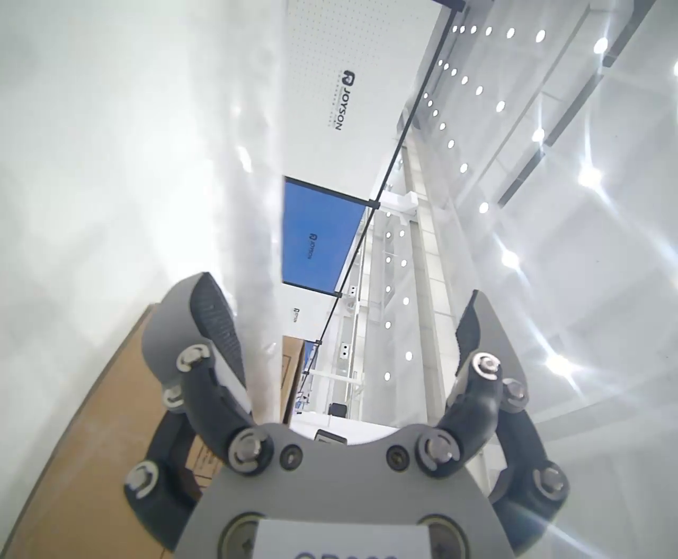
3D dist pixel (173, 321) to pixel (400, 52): 2.2 metres.
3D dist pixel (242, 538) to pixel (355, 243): 2.9 metres.
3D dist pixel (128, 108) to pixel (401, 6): 2.1 metres.
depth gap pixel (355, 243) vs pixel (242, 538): 2.9 metres.
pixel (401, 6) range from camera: 1.5 metres.
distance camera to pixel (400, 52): 1.6 metres.
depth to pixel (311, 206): 2.5 metres.
